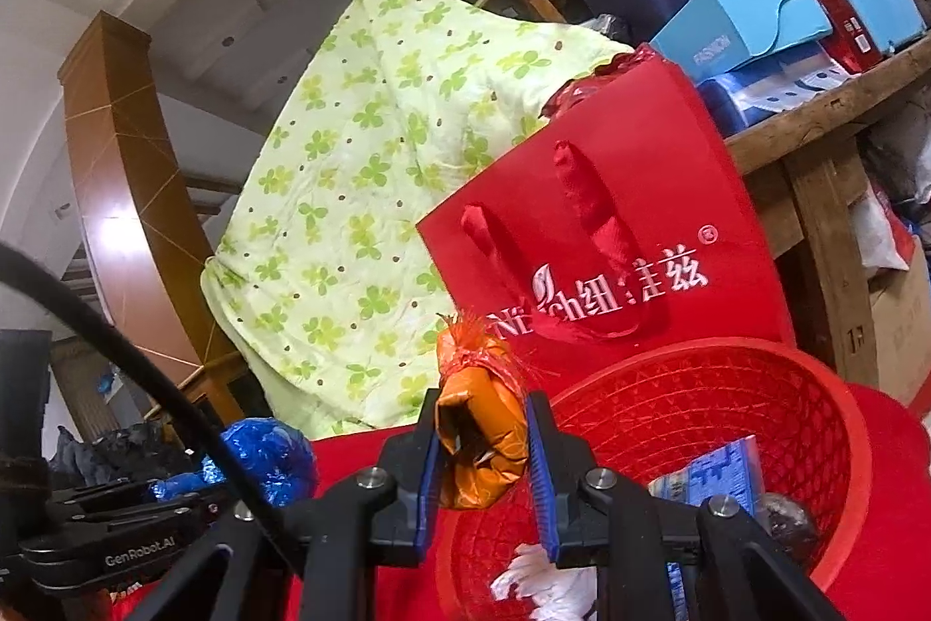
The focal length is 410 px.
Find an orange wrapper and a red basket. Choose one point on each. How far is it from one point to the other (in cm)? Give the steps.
Orange wrapper: at (479, 416), depth ~ 10.3 cm
Red basket: at (649, 412), depth ~ 28.8 cm
Gap in the image plane ~ 14.5 cm
Depth gap = 28.8 - 10.3 = 18.5 cm
Total distance = sqrt(gap in the image plane**2 + depth gap**2) = sqrt(14.5**2 + 18.5**2) = 23.5 cm
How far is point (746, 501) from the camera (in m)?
0.127
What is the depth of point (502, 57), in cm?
71.8
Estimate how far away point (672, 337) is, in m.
0.326
